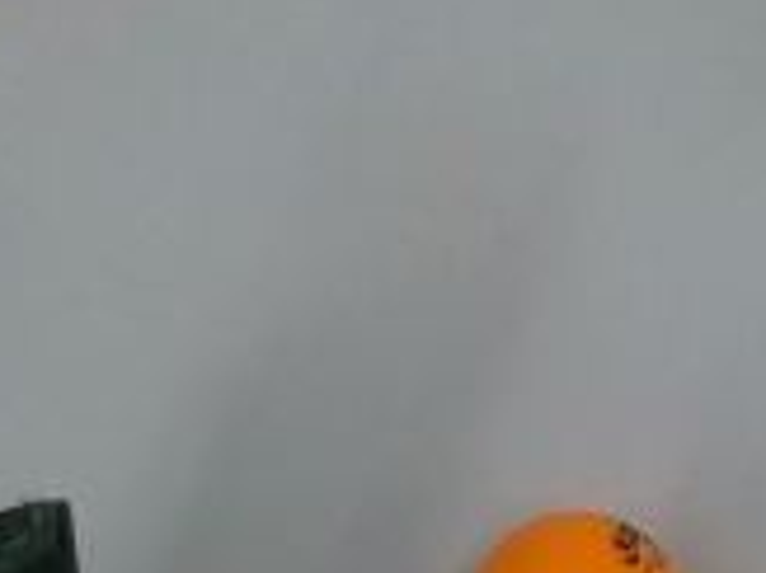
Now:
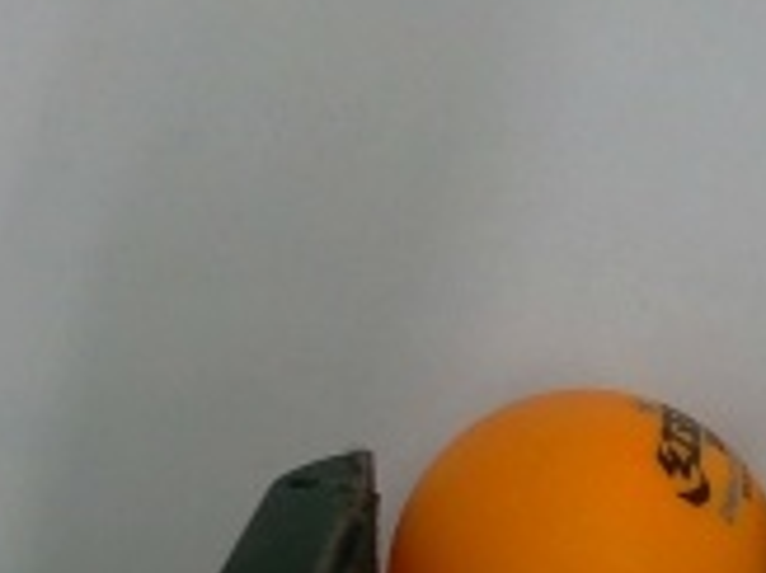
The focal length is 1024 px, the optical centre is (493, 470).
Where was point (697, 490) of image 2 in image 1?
[632, 558]
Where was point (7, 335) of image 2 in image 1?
[234, 471]
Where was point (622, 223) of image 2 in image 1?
[618, 431]
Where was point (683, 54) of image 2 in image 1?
[662, 336]
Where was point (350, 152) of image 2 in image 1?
[457, 378]
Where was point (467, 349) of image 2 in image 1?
[518, 499]
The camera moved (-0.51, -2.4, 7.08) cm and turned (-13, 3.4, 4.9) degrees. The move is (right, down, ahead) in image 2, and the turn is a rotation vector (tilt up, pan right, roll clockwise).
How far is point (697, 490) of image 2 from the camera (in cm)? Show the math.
Match in image 1: (632, 558)
Lens distortion: small
Corrected for the turn = (632, 558) rotated by (13, -3.4, -4.9) degrees = (568, 315)
Parallax in y = 315 - 490 = -175 px
Pixels from centre = 315 - 470 = -155 px
Depth = (focal length * move down - pixels from centre * move ahead) / parallax = (1024 * (-2.4) - (-155) * 7.08) / (-175) = (-2457.6 - (-1097.4)) / (-175) = -1360.2 / (-175) = 7.8 cm
